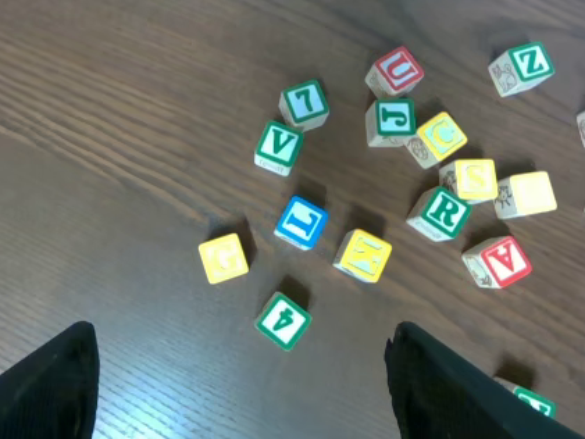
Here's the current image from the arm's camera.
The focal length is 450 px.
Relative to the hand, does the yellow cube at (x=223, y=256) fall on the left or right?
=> left
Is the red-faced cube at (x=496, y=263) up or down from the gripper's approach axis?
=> down
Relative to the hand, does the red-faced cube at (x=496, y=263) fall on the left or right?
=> right
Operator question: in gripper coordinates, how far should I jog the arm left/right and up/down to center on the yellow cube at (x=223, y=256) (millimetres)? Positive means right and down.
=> [-12, 117]
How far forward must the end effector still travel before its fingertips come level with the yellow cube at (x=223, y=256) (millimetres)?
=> 204
